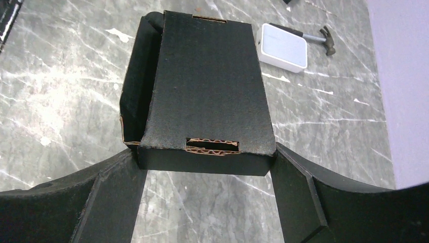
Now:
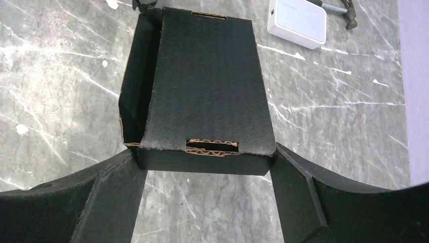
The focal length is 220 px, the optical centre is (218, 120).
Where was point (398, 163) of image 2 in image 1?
[384, 175]
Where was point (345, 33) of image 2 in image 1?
[326, 58]
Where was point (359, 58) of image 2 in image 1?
[340, 80]
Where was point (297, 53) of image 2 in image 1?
[282, 77]
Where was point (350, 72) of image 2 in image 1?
[332, 92]
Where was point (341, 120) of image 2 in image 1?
[325, 135]
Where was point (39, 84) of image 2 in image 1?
[61, 103]
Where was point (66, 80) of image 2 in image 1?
[83, 100]
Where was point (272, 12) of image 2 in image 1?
[259, 42]
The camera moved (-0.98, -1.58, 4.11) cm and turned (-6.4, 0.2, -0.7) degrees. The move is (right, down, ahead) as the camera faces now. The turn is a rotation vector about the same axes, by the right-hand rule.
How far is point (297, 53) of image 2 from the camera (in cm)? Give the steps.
In image 1: (282, 77)
Lens distortion: small
With the camera's turn undone = (282, 77) rotated by (6.4, -0.2, 0.7) degrees = (284, 52)
Disparity in x = 284 - 297 = -13 px
Pixels from centre = 284 - 218 = 66 px
Depth = (focal length * move right - pixels from centre * move ahead) / disparity = (220 * (-0.98) - 66 * 4.11) / (-13) = (-215.6 - 271.26) / (-13) = -486.86 / (-13) = 37.5 cm
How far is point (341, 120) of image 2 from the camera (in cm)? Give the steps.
In image 1: (325, 135)
Lens distortion: small
With the camera's turn undone = (325, 135) rotated by (6.4, -0.2, 0.7) degrees = (324, 112)
Disparity in x = 324 - 341 = -17 px
Pixels from centre = 324 - 218 = 106 px
Depth = (focal length * move right - pixels from centre * move ahead) / disparity = (220 * (-0.98) - 106 * 4.11) / (-17) = (-215.6 - 435.66) / (-17) = -651.26 / (-17) = 38.3 cm
